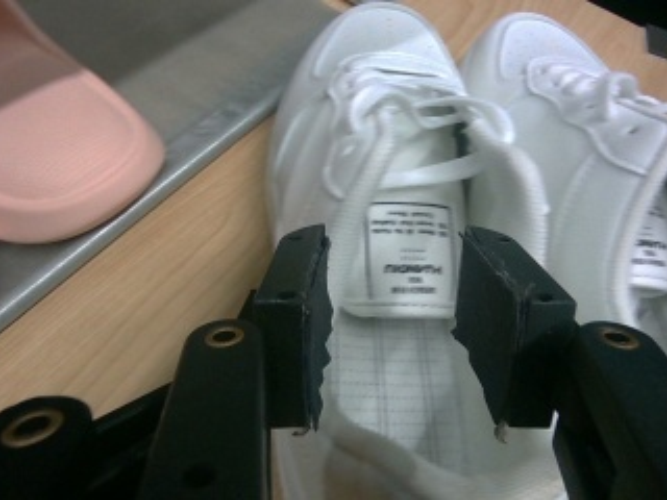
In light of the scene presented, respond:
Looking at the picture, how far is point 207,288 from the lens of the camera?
21.3 centimetres

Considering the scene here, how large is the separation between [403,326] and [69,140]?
16.8cm

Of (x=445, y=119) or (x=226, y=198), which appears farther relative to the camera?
(x=226, y=198)

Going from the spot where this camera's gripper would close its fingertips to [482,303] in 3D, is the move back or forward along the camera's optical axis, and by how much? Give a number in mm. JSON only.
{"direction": "back", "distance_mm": 23}

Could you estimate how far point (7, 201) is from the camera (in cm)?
18.8

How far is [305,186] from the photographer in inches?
7.20

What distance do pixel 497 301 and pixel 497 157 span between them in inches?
3.00

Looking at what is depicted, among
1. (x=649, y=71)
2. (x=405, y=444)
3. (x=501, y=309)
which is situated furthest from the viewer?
(x=649, y=71)

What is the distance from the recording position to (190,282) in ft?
0.702

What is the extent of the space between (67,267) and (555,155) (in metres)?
0.214

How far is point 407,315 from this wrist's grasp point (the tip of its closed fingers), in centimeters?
5.9

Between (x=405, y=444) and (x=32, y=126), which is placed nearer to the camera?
(x=405, y=444)

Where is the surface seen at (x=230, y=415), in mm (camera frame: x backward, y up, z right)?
(-57, -21, -13)

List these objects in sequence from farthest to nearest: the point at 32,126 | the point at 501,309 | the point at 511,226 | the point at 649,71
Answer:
the point at 649,71 > the point at 32,126 > the point at 511,226 > the point at 501,309

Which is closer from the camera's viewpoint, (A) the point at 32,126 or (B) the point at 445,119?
(B) the point at 445,119

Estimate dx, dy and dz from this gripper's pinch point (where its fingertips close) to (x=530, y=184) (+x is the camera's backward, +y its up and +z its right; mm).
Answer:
(-23, 28, 46)

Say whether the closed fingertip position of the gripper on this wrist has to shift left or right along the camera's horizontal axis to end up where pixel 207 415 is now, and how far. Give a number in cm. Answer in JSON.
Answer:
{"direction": "left", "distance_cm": 3.0}

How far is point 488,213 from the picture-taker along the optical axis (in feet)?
0.547

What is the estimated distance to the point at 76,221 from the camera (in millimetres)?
196

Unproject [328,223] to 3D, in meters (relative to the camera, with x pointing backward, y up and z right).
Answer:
(-0.133, 0.008, -0.001)

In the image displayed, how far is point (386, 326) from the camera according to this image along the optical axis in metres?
0.185

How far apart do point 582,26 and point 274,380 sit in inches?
17.20

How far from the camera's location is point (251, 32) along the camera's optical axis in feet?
1.010

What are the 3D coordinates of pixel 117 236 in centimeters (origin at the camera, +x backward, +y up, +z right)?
(-22.0, 0.6, -10.3)

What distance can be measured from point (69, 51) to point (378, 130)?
234 millimetres

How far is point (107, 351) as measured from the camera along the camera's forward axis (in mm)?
193

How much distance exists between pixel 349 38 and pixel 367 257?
0.130m
